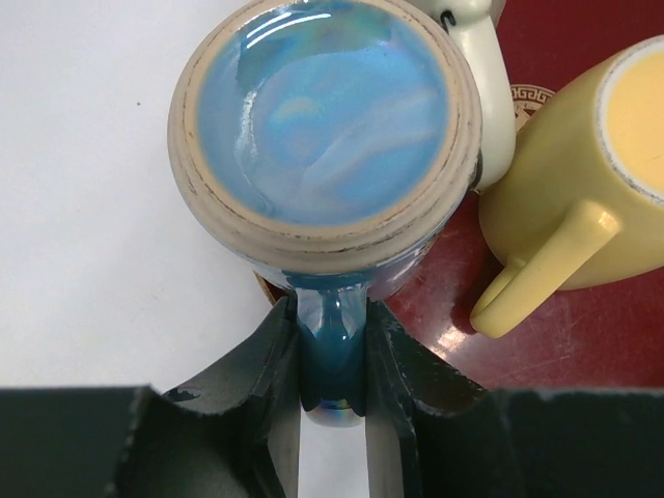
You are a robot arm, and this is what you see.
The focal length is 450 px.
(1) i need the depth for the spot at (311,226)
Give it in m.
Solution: 0.104
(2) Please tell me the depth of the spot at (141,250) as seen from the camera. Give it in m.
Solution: 0.253
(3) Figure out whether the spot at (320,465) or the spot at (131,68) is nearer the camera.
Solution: spot at (320,465)
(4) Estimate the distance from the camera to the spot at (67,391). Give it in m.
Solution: 0.034
